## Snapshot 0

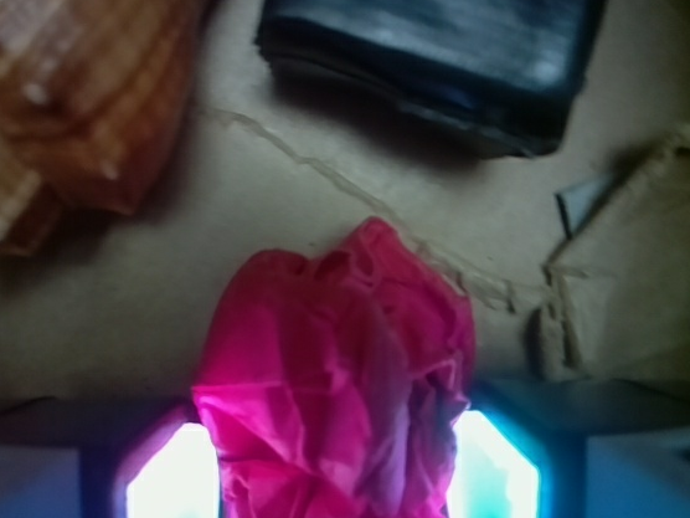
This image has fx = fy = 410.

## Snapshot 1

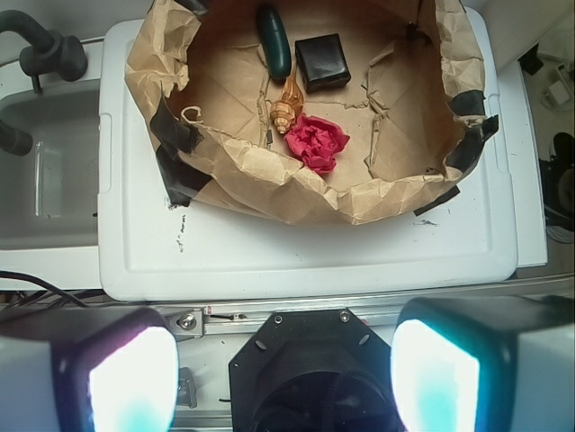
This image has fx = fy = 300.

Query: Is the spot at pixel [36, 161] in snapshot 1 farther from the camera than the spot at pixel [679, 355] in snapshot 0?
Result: Yes.
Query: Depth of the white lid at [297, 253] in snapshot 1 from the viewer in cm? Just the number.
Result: 28.8
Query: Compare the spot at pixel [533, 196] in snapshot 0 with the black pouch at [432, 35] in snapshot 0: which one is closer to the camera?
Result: black pouch at [432, 35] in snapshot 0
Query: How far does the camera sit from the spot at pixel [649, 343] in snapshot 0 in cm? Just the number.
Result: 8.1
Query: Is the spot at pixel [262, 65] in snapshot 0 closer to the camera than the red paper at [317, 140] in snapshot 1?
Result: Yes.
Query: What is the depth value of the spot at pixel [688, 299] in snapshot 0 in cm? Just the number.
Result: 8.1
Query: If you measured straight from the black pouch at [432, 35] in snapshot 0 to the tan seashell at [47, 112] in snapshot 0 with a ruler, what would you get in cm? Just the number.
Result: 4.2
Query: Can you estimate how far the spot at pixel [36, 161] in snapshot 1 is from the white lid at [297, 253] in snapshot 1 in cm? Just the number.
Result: 30.1
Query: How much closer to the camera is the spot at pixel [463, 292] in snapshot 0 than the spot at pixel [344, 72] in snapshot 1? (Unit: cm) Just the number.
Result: 19.7
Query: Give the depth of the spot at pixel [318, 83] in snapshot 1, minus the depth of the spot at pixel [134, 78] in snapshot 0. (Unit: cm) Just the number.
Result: 23.8
